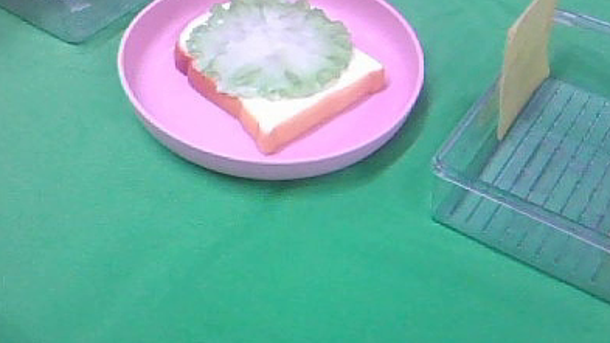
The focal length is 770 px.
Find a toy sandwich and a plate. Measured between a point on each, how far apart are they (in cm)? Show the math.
Toy sandwich: pixel (280, 65), depth ≈ 51.4 cm
Plate: pixel (197, 131), depth ≈ 50.3 cm
Difference across the image ≈ 7.0 cm
Depth difference = 51.4 - 50.3 = 1.1 cm
Straight-line distance = sqrt(difference across the image^2 + depth difference^2) = sqrt(7.0^2 + 1.1^2) = 7.1 cm
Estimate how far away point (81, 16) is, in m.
0.587
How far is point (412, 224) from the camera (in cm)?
46.0
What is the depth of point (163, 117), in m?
0.509
